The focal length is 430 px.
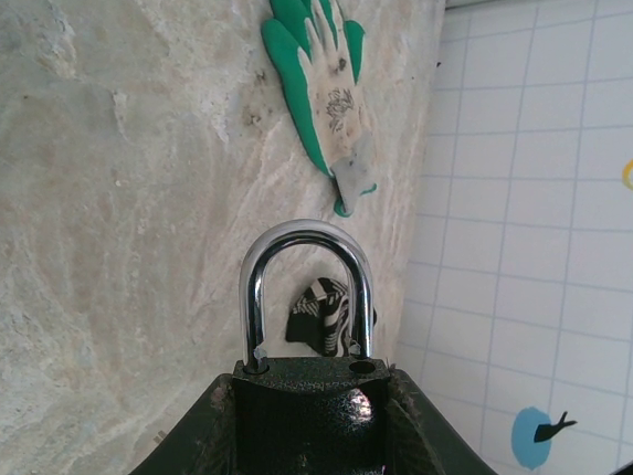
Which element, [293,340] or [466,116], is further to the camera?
[466,116]

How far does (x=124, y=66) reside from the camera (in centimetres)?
22.7

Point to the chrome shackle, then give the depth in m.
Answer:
(306,283), 0.405 m

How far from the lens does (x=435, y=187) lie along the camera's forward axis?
2.366ft

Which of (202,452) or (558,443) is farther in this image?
(558,443)

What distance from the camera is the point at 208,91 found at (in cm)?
28.0

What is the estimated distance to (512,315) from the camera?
0.640 meters

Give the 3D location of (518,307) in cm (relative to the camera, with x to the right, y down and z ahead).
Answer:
(29.5, 10.3, 63.8)

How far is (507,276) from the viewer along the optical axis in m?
0.651

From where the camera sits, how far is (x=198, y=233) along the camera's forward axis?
28.3 cm

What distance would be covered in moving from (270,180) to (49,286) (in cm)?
18.1

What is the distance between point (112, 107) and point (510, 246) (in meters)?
0.591

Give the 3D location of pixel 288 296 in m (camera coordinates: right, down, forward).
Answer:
(-0.025, 0.052, 0.382)

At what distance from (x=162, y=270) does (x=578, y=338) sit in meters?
0.575

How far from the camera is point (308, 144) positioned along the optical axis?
0.374 metres

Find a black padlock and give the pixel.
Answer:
(309, 436)

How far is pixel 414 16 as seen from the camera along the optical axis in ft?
1.872

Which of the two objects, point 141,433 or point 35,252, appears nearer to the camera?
point 35,252

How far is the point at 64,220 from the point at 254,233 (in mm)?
147
